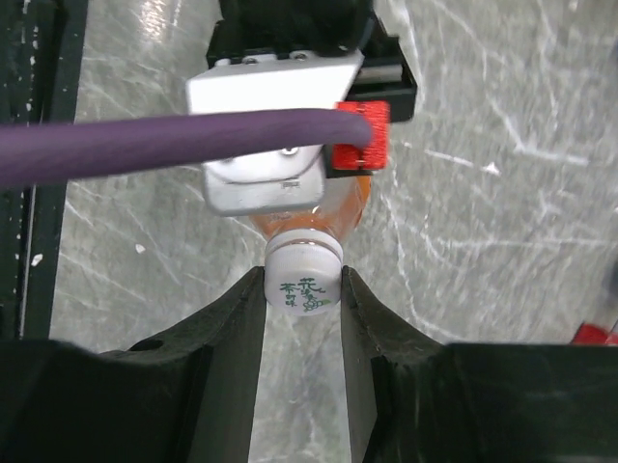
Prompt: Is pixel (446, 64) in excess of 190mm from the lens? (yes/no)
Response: yes

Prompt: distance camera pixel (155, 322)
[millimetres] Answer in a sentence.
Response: I'd estimate 409mm.

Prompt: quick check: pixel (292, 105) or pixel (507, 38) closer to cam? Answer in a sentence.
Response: Pixel (292, 105) is the nearer one.

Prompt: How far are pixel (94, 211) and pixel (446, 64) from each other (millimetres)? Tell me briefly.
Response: Best guess: 375mm.

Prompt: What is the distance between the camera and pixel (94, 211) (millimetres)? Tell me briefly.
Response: 362mm from the camera.

